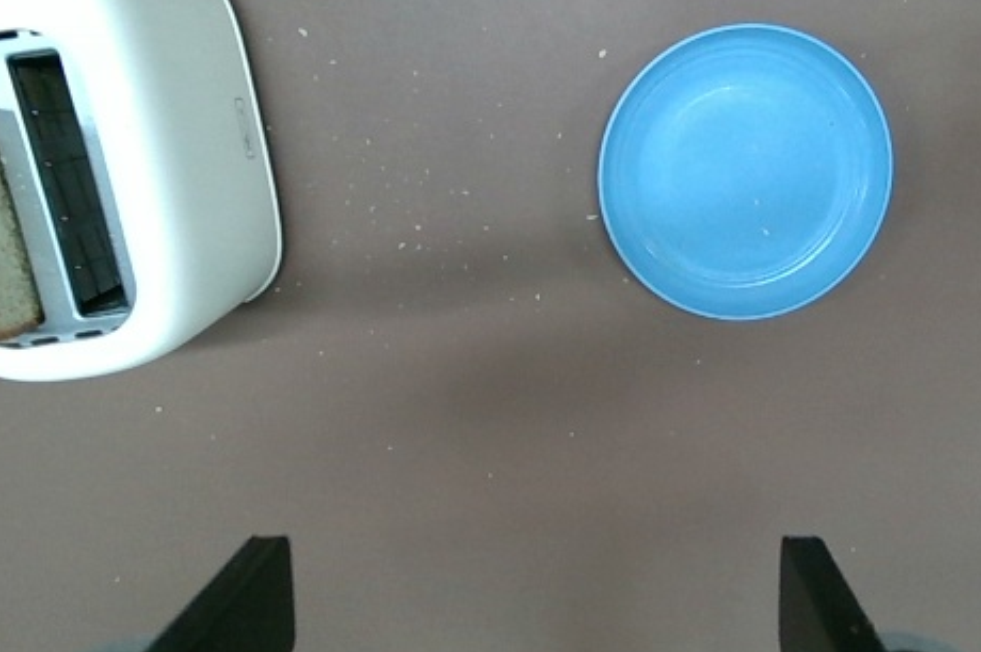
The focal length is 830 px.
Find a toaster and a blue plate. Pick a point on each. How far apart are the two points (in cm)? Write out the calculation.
Toaster: at (99, 45), depth ≈ 38.2 cm
Blue plate: at (747, 145), depth ≈ 56.3 cm
Offset in the image plane ≈ 33.7 cm
Depth offset = 56.3 − 38.2 = 18.1 cm
Total distance = √(offset in the image plane² + depth offset²) = √(33.7² + 18.1²) = 38.3 cm
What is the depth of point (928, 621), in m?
0.66
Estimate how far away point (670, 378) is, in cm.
60.3
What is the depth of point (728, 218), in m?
0.57
